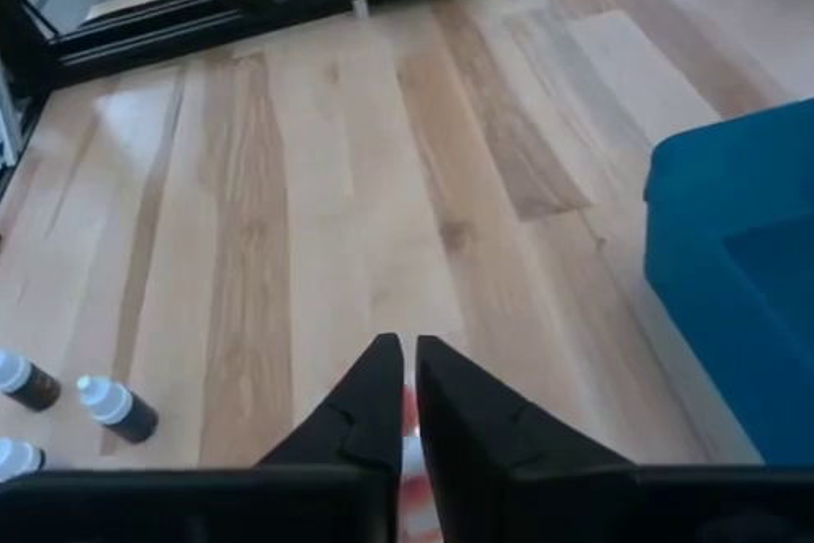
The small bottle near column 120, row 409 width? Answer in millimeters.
18 millimeters
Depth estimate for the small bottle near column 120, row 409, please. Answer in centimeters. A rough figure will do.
24 centimeters
